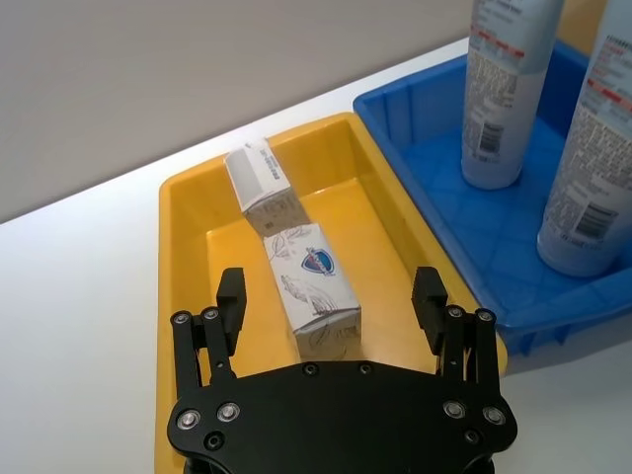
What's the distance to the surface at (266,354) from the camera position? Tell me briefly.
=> Approximately 0.287 meters.
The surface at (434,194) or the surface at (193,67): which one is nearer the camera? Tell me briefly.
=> That would be the surface at (434,194).
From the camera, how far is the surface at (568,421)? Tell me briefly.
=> 0.214 meters, roughly.
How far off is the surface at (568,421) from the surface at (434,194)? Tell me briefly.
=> roughly 0.193 meters
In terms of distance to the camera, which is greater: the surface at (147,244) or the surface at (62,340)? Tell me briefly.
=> The surface at (147,244) is farther.
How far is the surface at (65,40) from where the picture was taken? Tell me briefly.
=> About 0.348 meters from the camera.
